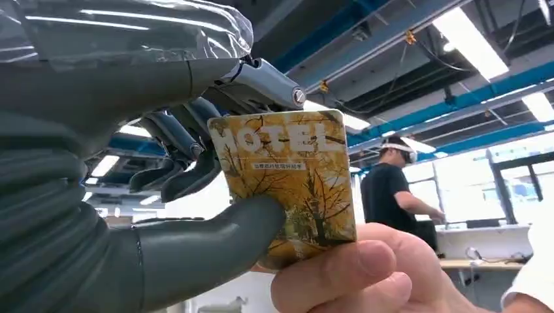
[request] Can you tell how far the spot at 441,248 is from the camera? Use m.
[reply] Around 2.381 m.
